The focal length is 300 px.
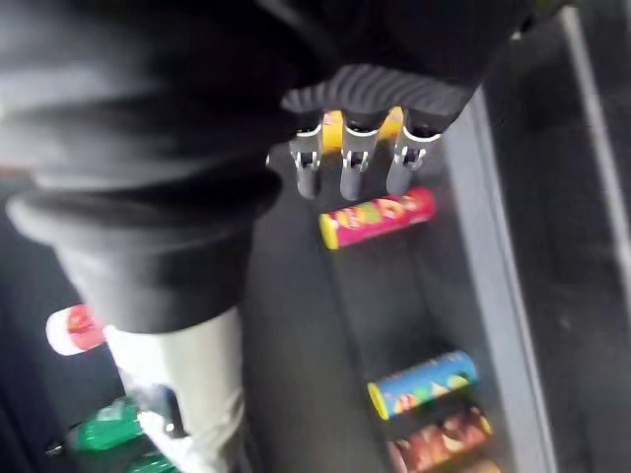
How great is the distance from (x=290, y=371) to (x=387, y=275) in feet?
0.91

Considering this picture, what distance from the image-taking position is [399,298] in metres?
0.62

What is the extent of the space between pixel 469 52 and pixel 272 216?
54.1 centimetres

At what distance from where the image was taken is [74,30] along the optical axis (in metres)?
0.04

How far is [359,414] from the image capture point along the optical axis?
0.61 m

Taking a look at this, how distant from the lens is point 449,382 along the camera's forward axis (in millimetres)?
508

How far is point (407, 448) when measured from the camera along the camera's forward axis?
1.693ft

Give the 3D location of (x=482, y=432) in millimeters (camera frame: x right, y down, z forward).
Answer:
(295, 313, 503)

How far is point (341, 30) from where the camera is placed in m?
0.05

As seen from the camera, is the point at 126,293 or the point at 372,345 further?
the point at 372,345

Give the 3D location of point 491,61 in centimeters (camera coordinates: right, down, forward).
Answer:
(4.4, -4.5, 7.2)

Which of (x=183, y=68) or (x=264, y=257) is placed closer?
(x=183, y=68)

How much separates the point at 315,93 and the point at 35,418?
725mm

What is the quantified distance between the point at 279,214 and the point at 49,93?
1.841 feet

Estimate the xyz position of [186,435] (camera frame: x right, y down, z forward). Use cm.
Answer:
(-3.5, 5.4, 8.5)

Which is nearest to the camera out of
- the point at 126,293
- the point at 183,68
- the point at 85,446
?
the point at 183,68

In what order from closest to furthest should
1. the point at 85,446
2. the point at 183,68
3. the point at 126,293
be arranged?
the point at 183,68 < the point at 126,293 < the point at 85,446

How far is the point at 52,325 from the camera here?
15.65 inches

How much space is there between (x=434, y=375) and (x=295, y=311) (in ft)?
0.90

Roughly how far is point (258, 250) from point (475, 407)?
0.49 meters

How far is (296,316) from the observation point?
60.0cm

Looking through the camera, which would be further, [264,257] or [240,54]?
[264,257]

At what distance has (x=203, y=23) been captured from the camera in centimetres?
4.0
